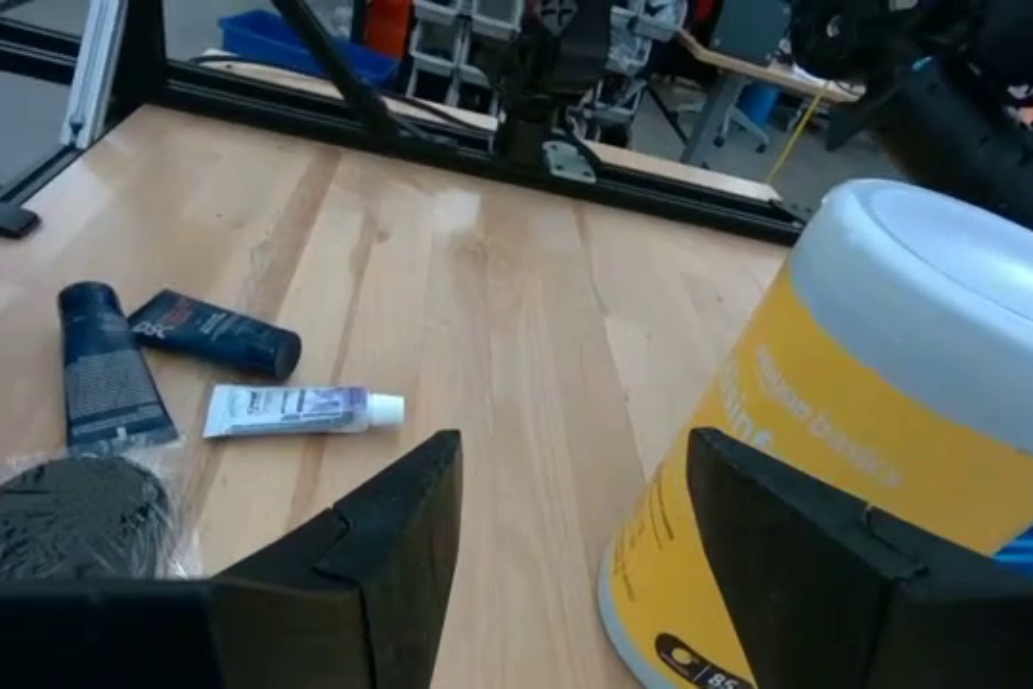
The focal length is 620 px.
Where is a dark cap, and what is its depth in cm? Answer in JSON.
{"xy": [87, 295], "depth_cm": 33.1}
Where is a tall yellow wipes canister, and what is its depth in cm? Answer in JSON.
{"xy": [921, 372], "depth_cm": 15.9}
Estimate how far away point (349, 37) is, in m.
2.483
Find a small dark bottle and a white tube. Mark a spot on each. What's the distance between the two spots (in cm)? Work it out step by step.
Small dark bottle: at (117, 414), depth ≈ 29.9 cm
White tube: at (249, 410), depth ≈ 32.1 cm
Difference across the image ≈ 5.6 cm
Depth difference = 32.1 - 29.9 = 2.2 cm
Total distance = sqrt(difference across the image^2 + depth difference^2) = sqrt(5.6^2 + 2.2^2) = 6.0 cm
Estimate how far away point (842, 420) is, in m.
0.177
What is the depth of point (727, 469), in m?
0.088
